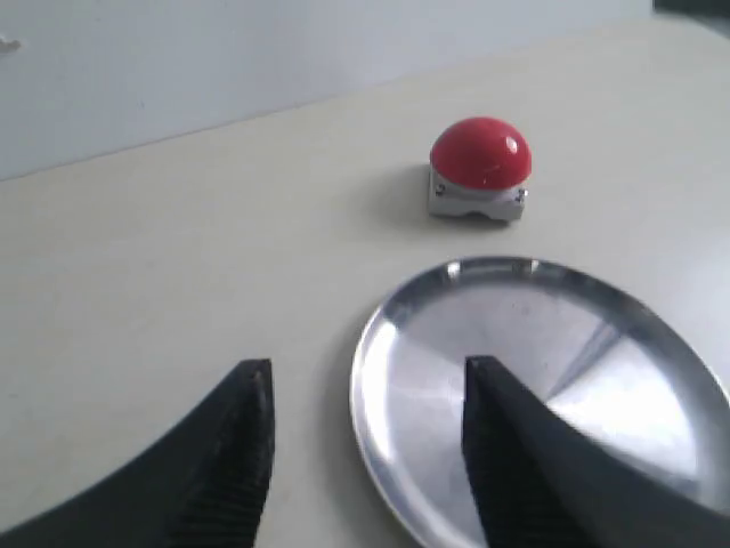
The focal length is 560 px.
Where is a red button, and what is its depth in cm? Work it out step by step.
Position in the image: (483, 154)
Edges: (431, 154), (529, 154)
Apparent span = 529 − 431 = 98 px
True span ≈ 8.7 cm
Distance = focal length × true span / apparent span = 560 × 8.7 / 98 = 49.7 cm
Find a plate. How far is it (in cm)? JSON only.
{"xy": [586, 347], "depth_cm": 42.9}
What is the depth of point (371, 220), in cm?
51.2
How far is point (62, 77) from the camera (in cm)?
48.1
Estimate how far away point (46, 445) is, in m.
0.352
